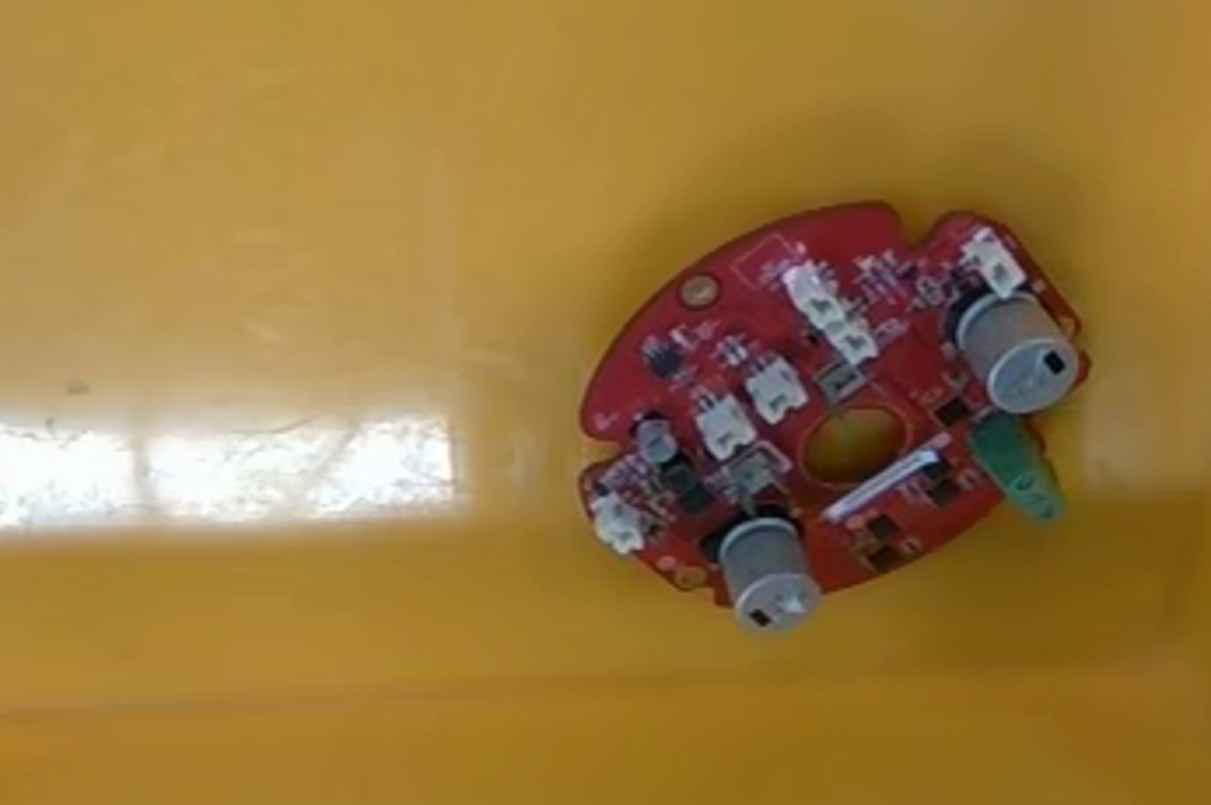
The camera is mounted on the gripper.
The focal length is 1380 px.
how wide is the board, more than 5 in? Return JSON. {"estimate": false}
